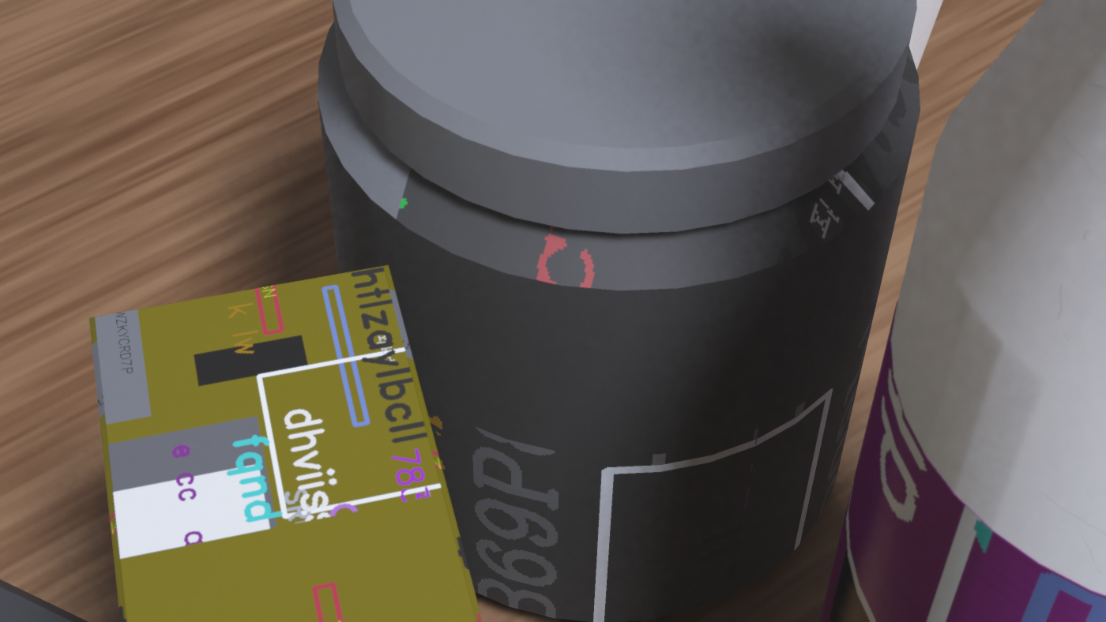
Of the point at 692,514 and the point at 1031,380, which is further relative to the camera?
the point at 692,514

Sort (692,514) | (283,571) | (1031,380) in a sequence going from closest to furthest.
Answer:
(1031,380) < (283,571) < (692,514)

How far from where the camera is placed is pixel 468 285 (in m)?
0.230

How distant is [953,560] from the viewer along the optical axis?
17.4 cm

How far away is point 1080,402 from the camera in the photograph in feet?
0.482

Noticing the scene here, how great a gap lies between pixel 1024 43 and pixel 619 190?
0.227 feet

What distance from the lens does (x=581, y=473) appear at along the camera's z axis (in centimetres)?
25.3

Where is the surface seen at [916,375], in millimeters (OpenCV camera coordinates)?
(36, 6, 170)

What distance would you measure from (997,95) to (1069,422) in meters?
0.030

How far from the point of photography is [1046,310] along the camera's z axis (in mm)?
147

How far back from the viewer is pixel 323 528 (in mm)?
194

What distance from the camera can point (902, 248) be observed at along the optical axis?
351mm

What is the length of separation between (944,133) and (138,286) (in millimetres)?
212

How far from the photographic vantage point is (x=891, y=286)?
34.3 cm

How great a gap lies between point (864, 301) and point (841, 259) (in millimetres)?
21

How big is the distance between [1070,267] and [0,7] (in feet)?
1.033

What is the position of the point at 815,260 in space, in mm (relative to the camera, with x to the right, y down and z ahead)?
(35, -7, 231)

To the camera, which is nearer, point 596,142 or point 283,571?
point 283,571

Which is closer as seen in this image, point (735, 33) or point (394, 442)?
point (394, 442)

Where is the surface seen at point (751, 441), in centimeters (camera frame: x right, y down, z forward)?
(3.0, 2.0, 25.5)

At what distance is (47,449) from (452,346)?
0.356ft

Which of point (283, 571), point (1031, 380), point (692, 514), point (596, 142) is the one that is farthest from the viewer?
point (692, 514)

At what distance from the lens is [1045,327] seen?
0.148 metres
